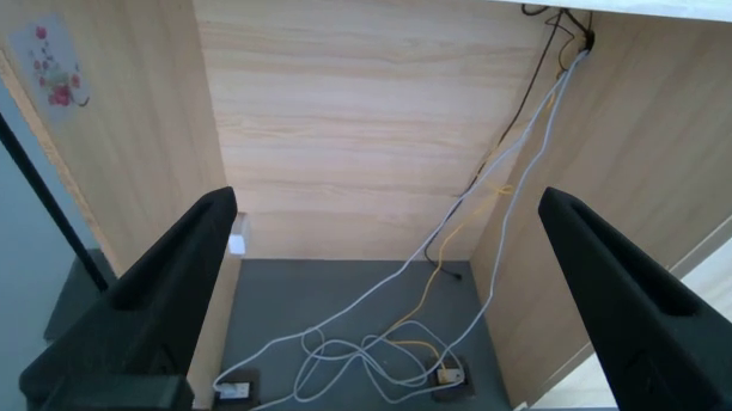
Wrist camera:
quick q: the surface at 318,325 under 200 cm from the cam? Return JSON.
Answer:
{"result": true}
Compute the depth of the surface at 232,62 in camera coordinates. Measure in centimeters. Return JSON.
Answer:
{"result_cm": 80.7}
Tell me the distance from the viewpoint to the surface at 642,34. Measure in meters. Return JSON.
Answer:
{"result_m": 0.683}
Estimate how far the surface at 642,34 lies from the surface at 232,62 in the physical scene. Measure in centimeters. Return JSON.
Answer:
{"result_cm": 72.5}
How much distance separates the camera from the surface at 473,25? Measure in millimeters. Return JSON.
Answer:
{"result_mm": 798}
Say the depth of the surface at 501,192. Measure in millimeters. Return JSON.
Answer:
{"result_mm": 1106}
